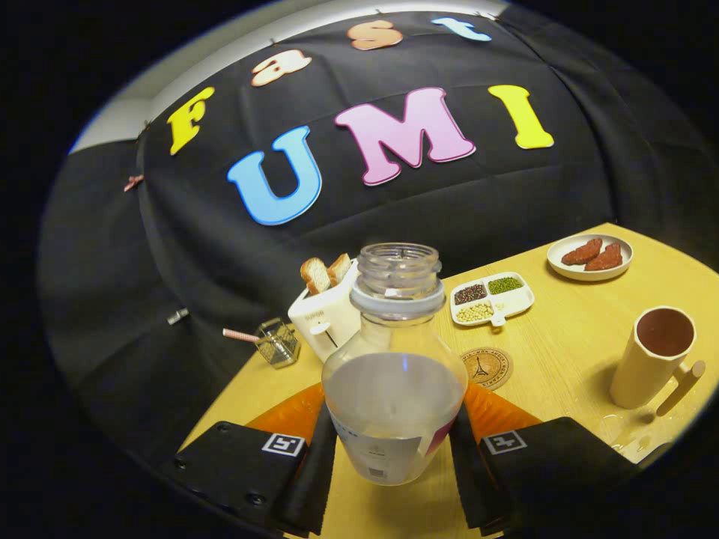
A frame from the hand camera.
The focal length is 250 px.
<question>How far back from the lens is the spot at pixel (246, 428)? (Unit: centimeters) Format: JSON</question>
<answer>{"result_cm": 6.9}</answer>
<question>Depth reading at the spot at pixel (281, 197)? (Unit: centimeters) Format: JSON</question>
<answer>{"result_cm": 71.1}</answer>
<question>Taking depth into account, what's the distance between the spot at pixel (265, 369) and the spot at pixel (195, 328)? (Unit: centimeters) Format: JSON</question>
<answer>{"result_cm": 60.3}</answer>
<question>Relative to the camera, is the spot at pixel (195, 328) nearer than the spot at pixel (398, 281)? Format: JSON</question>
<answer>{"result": false}</answer>
